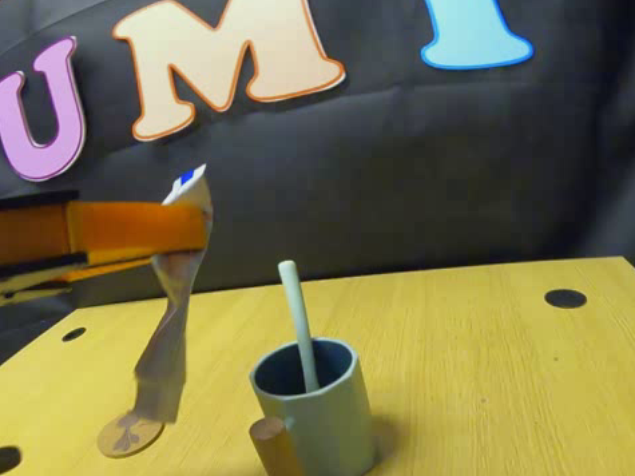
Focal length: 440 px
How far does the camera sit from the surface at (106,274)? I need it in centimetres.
80.6 cm
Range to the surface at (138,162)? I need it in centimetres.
70.4 cm
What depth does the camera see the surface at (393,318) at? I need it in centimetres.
52.7 cm
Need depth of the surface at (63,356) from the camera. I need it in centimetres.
63.5 cm
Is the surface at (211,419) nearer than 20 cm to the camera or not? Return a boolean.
False
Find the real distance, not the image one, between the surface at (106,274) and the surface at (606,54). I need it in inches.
39.9 in
